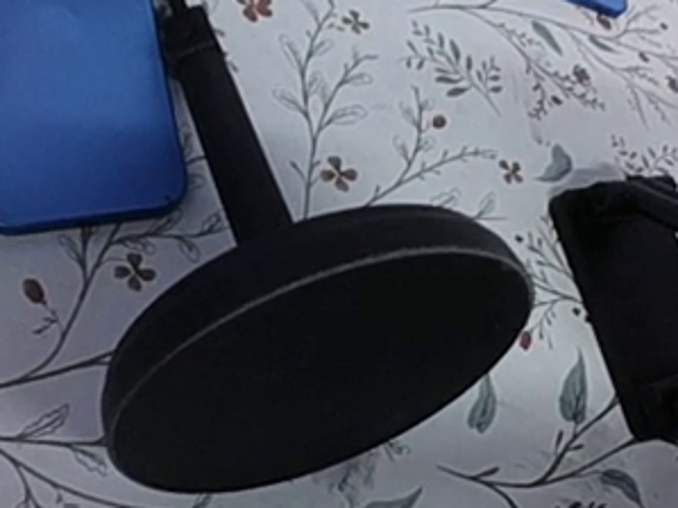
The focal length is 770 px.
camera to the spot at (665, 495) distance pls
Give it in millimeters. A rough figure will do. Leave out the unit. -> 295
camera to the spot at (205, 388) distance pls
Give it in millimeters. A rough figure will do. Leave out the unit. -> 163
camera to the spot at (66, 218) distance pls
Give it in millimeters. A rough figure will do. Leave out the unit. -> 231
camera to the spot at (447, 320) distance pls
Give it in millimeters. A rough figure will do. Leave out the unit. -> 182
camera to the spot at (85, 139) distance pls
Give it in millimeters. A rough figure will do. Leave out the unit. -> 242
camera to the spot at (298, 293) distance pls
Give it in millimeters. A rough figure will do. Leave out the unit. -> 146
